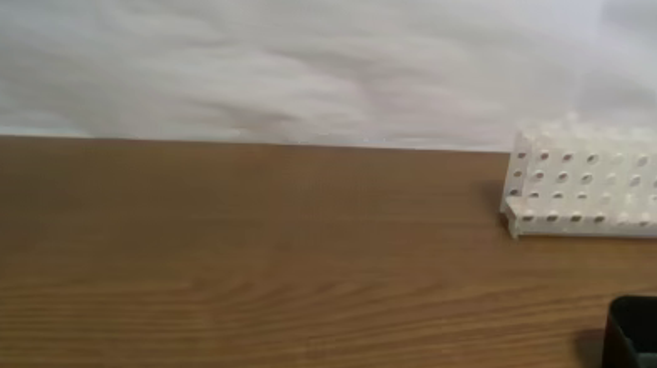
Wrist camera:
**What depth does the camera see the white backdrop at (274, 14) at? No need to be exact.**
approximately 57 centimeters

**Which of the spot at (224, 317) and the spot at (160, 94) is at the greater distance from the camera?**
the spot at (160, 94)

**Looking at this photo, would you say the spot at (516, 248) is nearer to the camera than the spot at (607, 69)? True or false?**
true

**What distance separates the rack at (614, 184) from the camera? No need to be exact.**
approximately 46 centimeters

